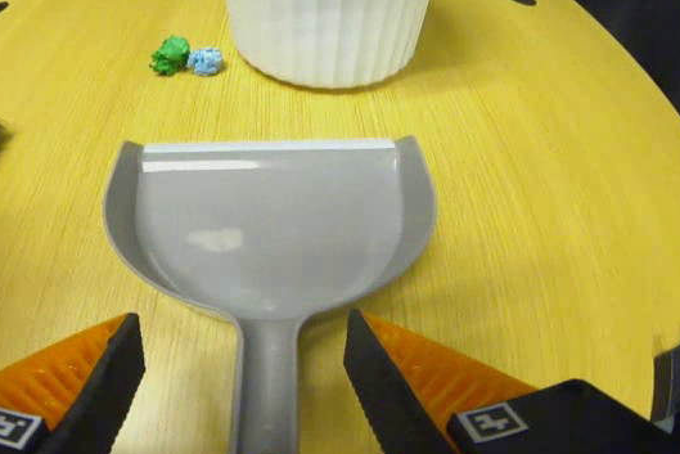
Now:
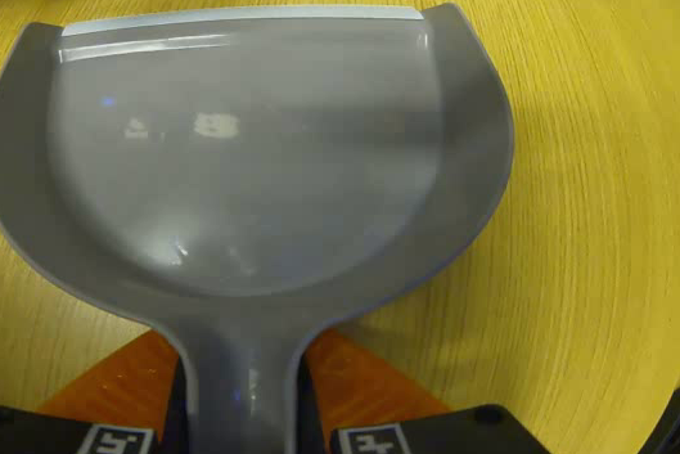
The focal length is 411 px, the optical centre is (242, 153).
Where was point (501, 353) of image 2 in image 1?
[453, 341]
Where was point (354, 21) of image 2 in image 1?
[314, 140]
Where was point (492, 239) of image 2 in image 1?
[428, 268]
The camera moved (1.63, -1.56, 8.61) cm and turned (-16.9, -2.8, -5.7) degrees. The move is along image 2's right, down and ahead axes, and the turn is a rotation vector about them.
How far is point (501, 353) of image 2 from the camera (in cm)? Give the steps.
Same point in image 1: (453, 341)
Lens distortion: too large to triangulate
Estimated depth ≈ 11.5 cm
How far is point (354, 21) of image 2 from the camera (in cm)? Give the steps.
Same point in image 1: (314, 140)
Lens distortion: too large to triangulate
Estimated depth ≈ 17.5 cm
